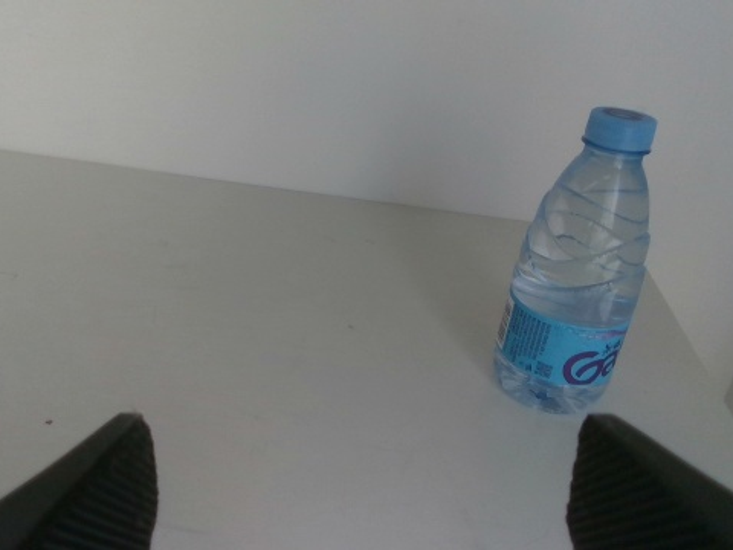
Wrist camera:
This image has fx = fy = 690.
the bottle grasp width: 6.0 centimeters
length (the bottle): 16.3 centimeters
